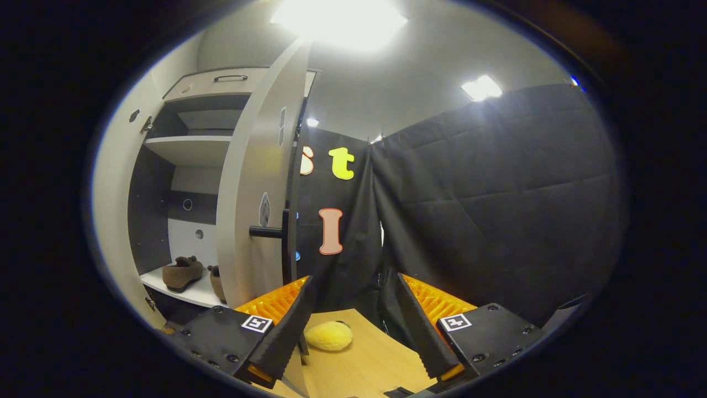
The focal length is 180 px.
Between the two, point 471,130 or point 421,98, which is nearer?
point 471,130

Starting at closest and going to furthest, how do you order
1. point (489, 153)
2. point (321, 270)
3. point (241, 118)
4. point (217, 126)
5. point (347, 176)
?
point (241, 118) < point (217, 126) < point (489, 153) < point (321, 270) < point (347, 176)

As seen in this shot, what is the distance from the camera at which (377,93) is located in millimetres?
1233

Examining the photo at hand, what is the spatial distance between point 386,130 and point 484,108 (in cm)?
79.1

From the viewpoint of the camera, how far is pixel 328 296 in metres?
0.94

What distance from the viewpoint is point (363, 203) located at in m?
1.13

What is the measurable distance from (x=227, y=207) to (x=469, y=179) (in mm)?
811

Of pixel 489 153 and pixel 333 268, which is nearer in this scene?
pixel 489 153

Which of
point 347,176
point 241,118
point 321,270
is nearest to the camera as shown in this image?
point 241,118

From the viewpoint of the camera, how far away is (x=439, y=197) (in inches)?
30.13

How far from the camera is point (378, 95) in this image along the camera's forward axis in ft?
4.02

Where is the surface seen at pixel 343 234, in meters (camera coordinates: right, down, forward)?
(-0.069, 0.212, 1.049)

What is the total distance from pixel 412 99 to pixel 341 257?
5.113 feet

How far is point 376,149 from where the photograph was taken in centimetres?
120.9

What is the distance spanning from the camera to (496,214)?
52.7cm

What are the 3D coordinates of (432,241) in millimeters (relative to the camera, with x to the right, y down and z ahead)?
(371, 206, 769)

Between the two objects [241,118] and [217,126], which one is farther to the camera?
[217,126]

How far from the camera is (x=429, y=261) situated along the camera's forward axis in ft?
2.57

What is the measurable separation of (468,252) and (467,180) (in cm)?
35.4

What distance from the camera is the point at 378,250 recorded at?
41.82 inches

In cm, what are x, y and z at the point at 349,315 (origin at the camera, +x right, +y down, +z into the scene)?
(-2.8, 74.6, 84.2)

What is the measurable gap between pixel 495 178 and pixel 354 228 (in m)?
0.83

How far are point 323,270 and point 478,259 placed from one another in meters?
0.80
